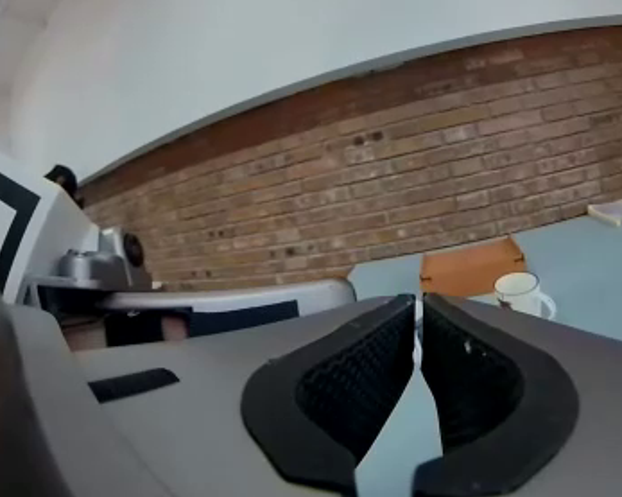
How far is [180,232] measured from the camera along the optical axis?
1.422 metres

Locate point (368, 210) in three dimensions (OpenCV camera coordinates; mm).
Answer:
(197, -128, 946)

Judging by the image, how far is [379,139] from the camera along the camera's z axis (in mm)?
846

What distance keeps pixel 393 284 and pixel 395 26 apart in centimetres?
76.6

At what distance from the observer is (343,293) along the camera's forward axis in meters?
0.125

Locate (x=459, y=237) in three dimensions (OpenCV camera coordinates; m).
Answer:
(0.492, -0.016, 0.833)

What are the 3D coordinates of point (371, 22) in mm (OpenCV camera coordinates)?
(134, -660, 613)

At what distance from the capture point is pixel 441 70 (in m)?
0.674

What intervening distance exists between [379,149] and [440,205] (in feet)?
0.938

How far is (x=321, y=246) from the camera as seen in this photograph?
1.075 meters

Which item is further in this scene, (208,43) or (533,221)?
(208,43)

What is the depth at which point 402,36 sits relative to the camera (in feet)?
1.937

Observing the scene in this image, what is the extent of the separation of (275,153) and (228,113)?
0.237m

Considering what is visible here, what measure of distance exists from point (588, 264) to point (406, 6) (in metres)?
0.879

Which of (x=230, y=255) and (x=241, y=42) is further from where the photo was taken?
(x=230, y=255)

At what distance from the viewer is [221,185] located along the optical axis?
120.9 cm

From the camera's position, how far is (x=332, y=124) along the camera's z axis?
904mm

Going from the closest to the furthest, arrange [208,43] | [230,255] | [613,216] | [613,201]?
[613,216]
[613,201]
[208,43]
[230,255]

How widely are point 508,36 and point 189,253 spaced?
5.364 feet

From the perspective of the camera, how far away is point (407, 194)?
2.836ft

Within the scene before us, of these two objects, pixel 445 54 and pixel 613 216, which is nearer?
pixel 613 216

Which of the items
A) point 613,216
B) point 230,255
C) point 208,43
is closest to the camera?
point 613,216

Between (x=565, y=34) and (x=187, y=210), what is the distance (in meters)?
1.750
